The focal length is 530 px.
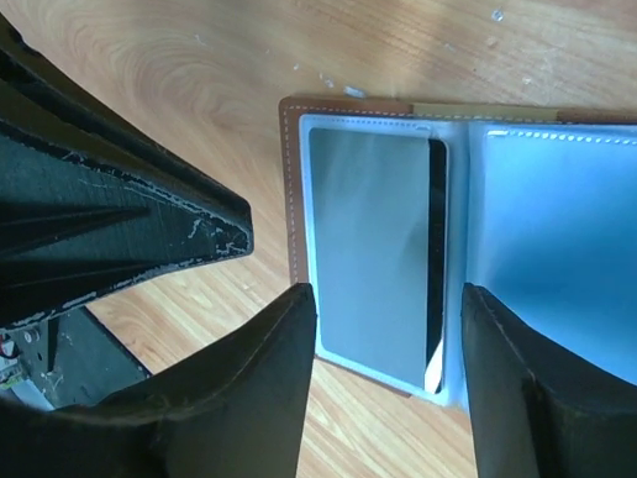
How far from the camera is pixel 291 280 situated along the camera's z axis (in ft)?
0.73

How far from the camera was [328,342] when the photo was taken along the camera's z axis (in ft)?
0.66

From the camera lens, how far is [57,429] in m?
0.04

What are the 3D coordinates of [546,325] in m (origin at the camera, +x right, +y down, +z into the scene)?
(0.064, 0.024, 0.141)

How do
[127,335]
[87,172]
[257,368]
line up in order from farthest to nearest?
[127,335] → [87,172] → [257,368]

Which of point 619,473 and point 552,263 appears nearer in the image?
point 619,473

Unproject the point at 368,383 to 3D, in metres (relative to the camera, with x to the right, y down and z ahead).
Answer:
(0.020, 0.057, 0.210)

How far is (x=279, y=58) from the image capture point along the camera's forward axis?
194 millimetres

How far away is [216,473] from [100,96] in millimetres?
251

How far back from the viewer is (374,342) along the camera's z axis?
0.19 meters

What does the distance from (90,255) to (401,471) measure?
0.468 ft

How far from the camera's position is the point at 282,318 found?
0.11 metres

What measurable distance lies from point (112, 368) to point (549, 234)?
30.2 centimetres

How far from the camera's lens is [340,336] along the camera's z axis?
197mm

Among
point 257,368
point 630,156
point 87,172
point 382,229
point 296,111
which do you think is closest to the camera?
point 257,368

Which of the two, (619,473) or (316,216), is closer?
(619,473)

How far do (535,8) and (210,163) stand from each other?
0.490 ft

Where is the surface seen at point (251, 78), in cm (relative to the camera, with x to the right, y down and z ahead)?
(-2.5, -6.1, 20.6)

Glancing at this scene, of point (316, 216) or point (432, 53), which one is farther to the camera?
point (316, 216)

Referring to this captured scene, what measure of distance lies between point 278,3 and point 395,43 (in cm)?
5.1

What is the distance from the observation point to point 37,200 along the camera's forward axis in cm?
14.8

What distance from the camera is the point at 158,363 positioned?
0.32 m

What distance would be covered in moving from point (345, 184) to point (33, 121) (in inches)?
3.45
